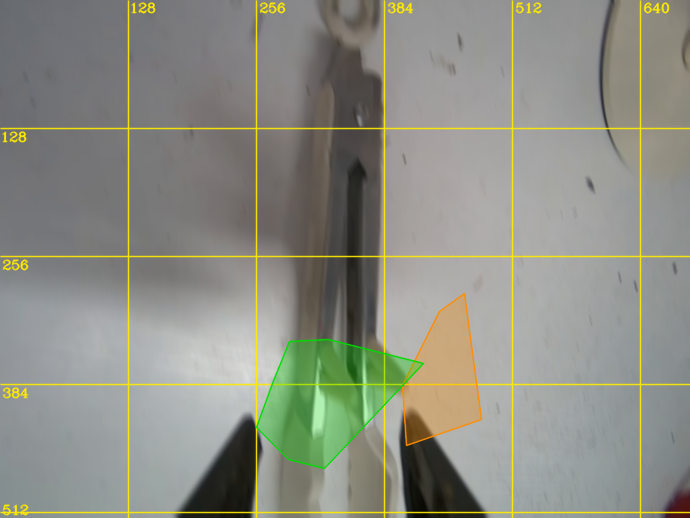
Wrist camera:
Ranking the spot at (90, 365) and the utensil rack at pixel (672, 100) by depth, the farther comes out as the utensil rack at pixel (672, 100).
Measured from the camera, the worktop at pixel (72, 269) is 10.8 cm away.
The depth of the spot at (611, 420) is 26.7 cm.
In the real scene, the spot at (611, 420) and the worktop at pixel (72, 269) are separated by 36.7 cm, point to point.
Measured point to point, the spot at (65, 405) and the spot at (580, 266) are 27.9 cm apart.
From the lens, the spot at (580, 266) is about 21.0 cm away.
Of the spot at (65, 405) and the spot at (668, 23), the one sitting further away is the spot at (668, 23).
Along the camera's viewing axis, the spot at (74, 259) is 10.7 cm out.
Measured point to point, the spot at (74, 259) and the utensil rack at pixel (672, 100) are 32.3 cm apart.
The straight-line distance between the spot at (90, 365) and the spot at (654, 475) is 45.8 cm.
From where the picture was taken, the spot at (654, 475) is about 31.5 cm away.
